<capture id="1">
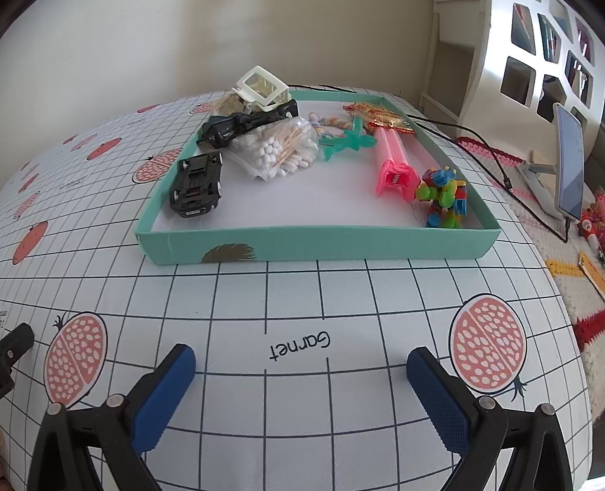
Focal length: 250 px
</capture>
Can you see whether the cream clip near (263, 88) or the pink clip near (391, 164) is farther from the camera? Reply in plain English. The cream clip is further away.
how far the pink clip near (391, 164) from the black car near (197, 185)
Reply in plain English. Estimated: 146 mm.
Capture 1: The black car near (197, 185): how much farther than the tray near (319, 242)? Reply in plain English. Estimated 24 mm.
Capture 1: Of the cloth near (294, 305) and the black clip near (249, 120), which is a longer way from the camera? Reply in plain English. The black clip is farther.
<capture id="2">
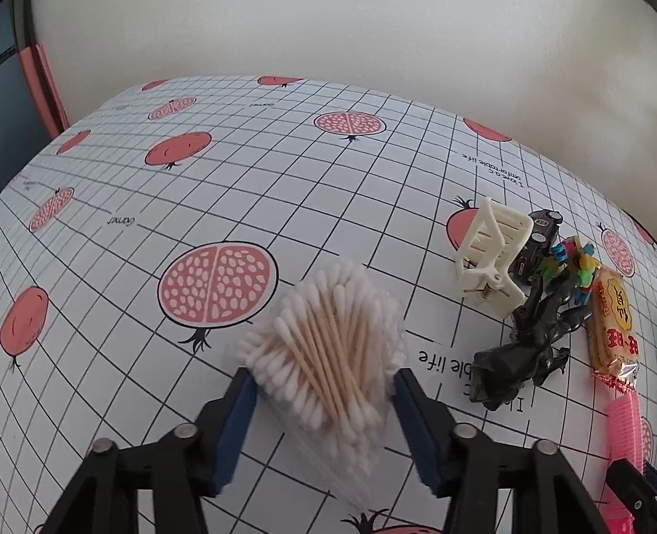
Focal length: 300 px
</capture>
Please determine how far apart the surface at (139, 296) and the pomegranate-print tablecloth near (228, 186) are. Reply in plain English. approx 106 mm
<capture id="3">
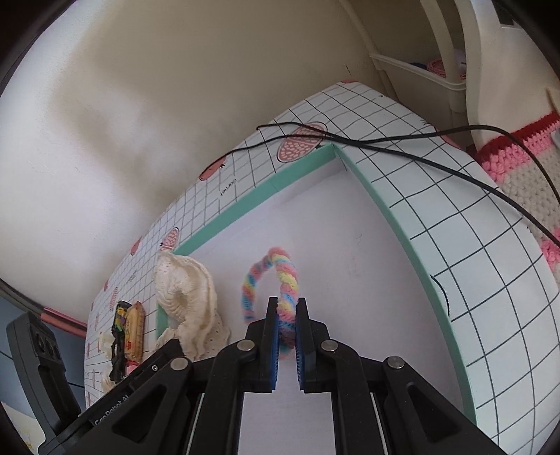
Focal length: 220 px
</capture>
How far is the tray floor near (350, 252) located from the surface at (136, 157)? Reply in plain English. That's roughly 465 mm.
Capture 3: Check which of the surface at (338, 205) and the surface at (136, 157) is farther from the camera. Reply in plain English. Probably the surface at (136, 157).
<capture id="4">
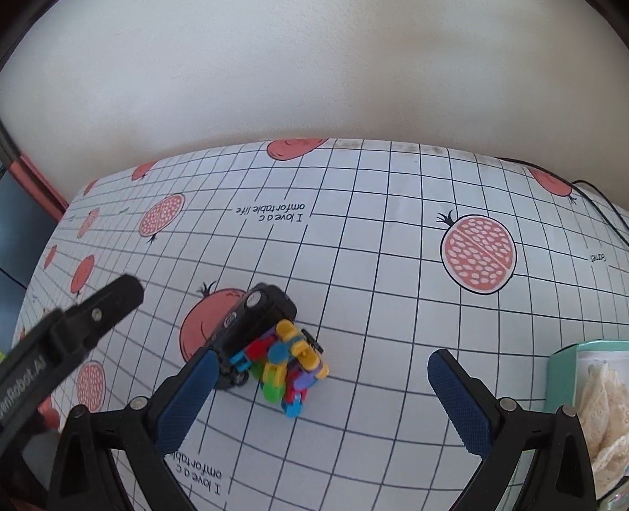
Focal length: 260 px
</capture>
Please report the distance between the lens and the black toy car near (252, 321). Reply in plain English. Estimated at 134 mm.
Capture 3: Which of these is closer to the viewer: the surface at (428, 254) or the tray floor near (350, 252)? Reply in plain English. That would be the surface at (428, 254).
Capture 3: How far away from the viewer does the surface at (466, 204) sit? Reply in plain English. Depth: 105 mm.
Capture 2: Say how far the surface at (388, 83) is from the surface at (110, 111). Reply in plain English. They're about 482 mm apart.
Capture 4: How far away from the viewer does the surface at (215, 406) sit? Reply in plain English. The camera is 138 mm from the surface at (215, 406).
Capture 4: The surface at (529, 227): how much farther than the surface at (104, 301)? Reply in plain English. 74 mm more distance.
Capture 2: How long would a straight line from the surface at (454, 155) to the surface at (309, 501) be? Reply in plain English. roughly 294 mm
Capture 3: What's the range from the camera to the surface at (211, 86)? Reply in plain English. It's about 287 mm away.
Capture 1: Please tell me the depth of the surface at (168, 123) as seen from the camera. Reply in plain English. Roughly 348 mm.
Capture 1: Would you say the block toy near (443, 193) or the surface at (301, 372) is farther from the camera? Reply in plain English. Farther: the block toy near (443, 193)
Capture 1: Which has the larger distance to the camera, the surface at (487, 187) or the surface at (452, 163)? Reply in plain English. It would be the surface at (487, 187).
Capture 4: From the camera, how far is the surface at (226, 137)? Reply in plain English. Approximately 370 mm.
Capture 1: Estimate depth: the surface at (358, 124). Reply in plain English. The depth is 234 mm.
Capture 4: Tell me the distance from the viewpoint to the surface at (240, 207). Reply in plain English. Close to 231 mm.
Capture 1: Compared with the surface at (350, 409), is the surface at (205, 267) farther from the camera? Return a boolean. True
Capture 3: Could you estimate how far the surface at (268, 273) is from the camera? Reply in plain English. 170 mm from the camera.
